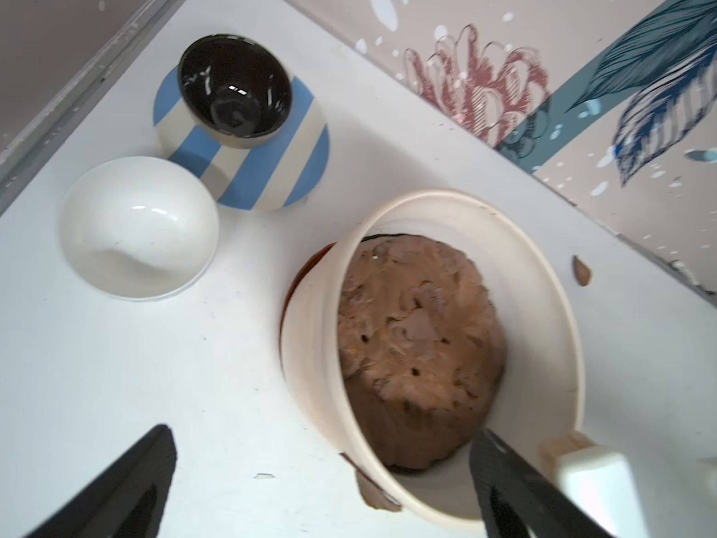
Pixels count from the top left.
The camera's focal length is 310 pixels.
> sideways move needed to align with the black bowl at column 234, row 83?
left 4.0 inches
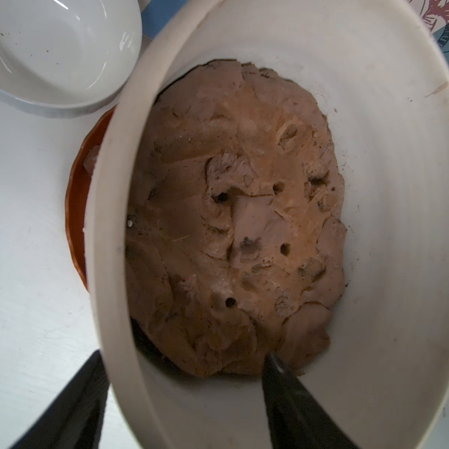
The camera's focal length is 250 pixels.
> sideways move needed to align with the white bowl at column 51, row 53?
left 4.2 inches
